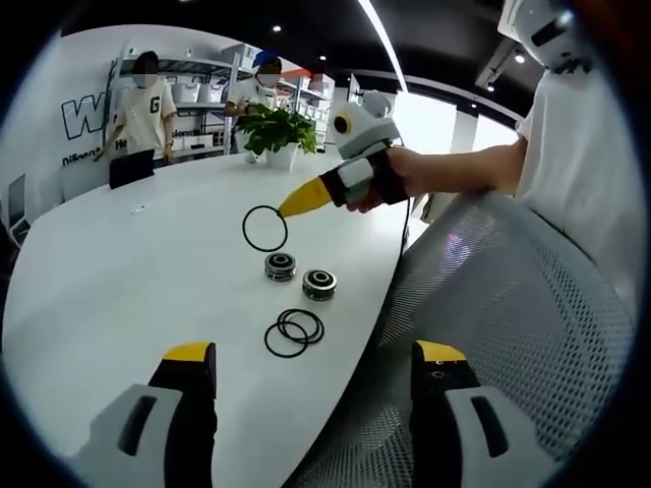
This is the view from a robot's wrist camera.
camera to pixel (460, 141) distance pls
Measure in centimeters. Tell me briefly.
I'd estimate 439.7 cm.
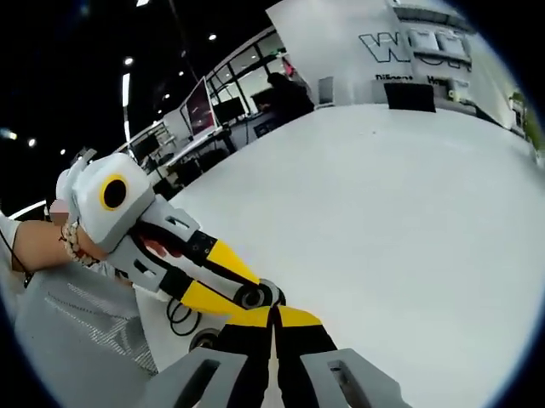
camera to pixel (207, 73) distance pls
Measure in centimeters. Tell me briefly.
I'd estimate 290.5 cm.
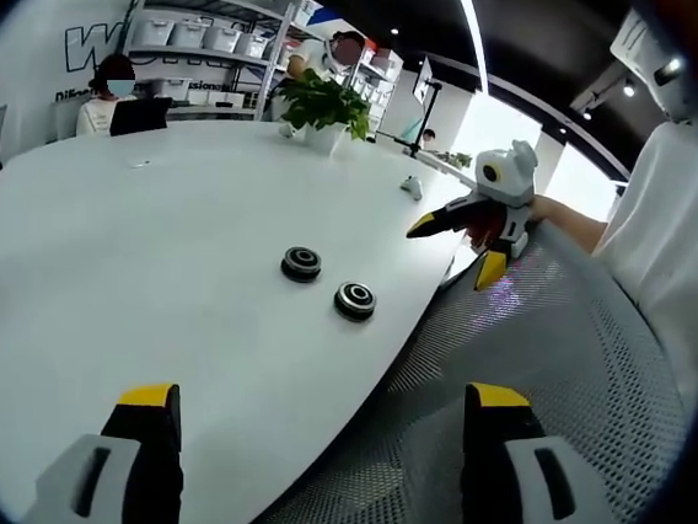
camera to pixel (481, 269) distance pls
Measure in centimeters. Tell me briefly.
I'd estimate 25.7 cm.
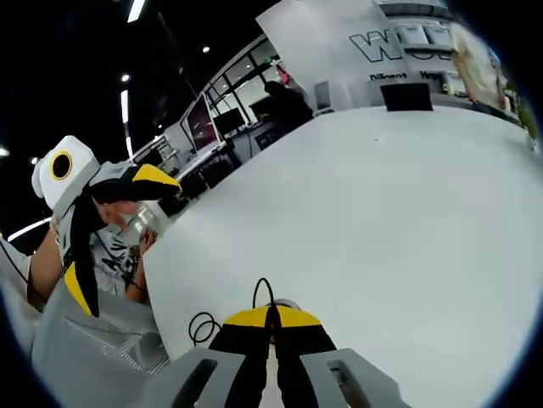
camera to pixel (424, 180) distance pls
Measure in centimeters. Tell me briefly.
I'd estimate 19.9 cm.
